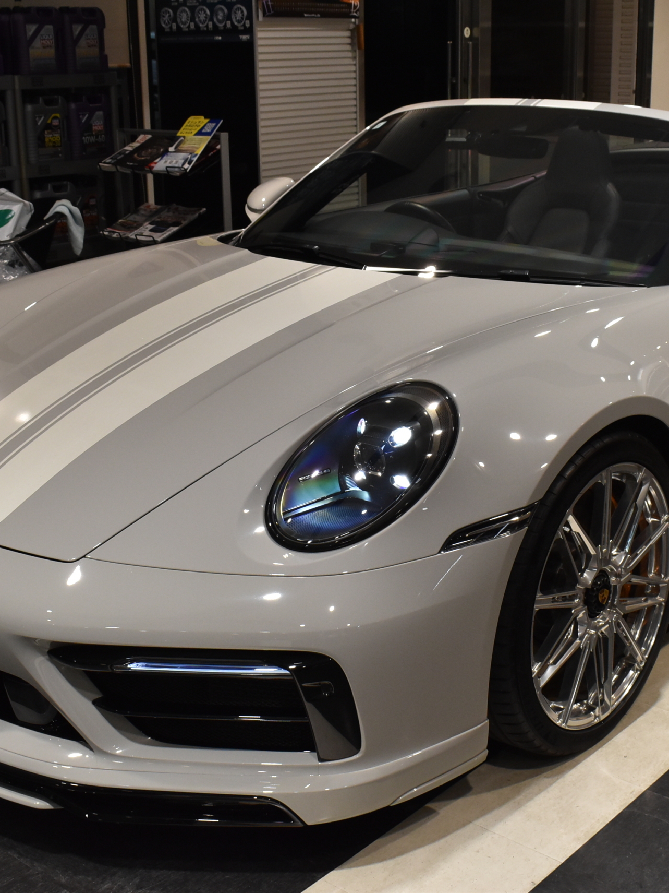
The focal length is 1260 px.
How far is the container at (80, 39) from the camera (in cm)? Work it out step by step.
Edges: (83, 7), (83, 72)
Actual size ~ 31.0 cm
Apparent size = 72 - 7 = 65 px
Depth = focal length * actual size / apparent size = 1260 * 31.0 / 65 = 600.9 cm
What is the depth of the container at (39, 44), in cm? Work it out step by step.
Edges: (36, 7), (36, 73)
Actual size ~ 30.8 cm
Apparent size = 73 - 7 = 66 px
Depth = focal length * actual size / apparent size = 1260 * 30.8 / 66 = 588.0 cm
